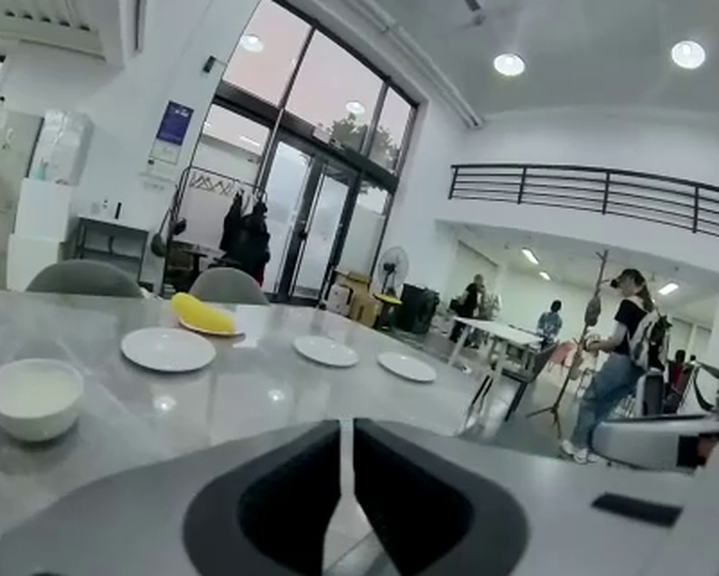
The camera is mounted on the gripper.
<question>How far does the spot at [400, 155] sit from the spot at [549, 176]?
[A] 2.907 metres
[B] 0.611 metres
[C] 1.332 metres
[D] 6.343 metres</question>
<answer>[A] 2.907 metres</answer>
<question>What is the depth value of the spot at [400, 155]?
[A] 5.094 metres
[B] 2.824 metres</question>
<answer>[A] 5.094 metres</answer>
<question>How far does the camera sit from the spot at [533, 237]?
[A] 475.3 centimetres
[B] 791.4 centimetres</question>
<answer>[A] 475.3 centimetres</answer>
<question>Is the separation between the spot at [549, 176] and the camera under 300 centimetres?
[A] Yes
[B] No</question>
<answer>[B] No</answer>
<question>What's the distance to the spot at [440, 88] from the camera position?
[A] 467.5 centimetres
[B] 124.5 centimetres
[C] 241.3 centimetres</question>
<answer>[A] 467.5 centimetres</answer>
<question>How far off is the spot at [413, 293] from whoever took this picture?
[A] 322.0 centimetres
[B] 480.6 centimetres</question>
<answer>[B] 480.6 centimetres</answer>
